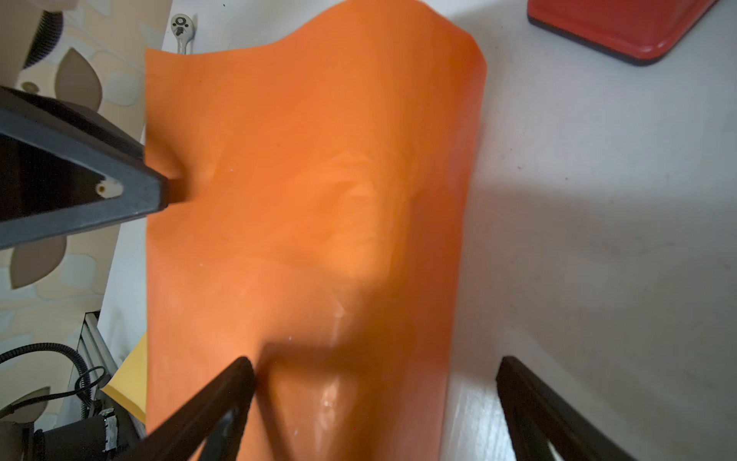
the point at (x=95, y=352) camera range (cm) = 45
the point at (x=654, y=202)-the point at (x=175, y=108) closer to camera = point at (x=654, y=202)
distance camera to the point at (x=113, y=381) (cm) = 26
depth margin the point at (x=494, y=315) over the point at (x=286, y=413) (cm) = 3
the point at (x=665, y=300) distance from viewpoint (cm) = 9
